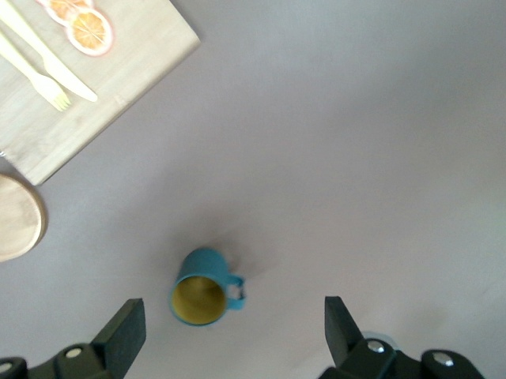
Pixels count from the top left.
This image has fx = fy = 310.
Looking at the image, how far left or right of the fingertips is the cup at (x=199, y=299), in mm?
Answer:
My estimate is 74 millimeters to the left.
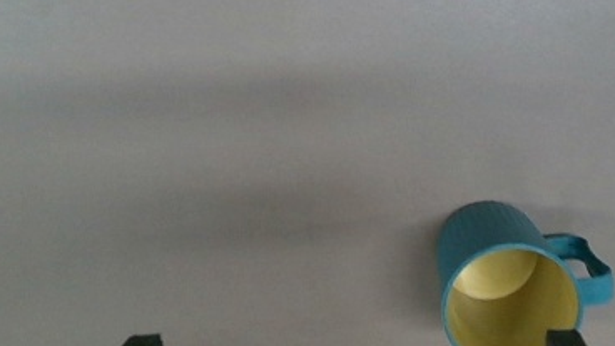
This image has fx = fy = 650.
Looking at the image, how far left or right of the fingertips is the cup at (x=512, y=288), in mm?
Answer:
My estimate is 95 millimeters to the right.
